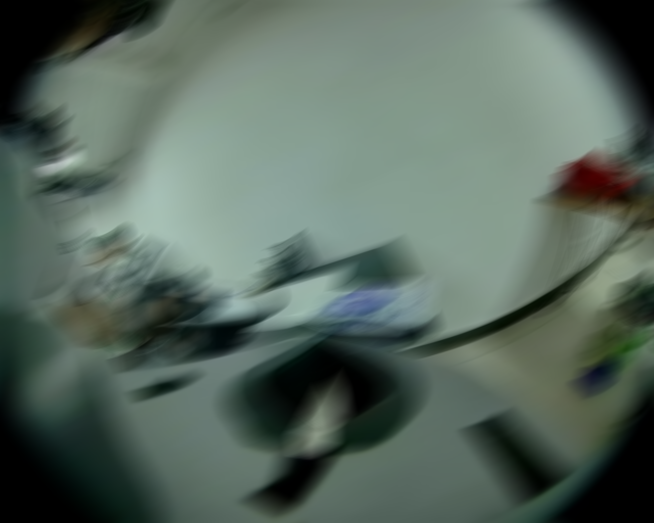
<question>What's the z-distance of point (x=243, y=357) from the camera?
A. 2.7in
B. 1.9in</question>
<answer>A. 2.7in</answer>
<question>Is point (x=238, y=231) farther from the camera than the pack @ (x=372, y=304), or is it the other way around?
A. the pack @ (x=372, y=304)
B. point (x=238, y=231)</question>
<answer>B. point (x=238, y=231)</answer>
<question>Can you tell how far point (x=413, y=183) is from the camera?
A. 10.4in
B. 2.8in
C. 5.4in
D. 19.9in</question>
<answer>D. 19.9in</answer>
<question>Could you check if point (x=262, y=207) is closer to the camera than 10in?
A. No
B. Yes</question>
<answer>A. No</answer>
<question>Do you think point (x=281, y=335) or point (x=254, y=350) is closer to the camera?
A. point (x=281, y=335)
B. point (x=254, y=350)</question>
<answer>B. point (x=254, y=350)</answer>
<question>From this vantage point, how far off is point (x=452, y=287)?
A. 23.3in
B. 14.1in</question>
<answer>A. 23.3in</answer>
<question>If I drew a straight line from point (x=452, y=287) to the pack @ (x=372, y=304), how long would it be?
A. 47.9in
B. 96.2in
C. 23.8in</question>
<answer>C. 23.8in</answer>
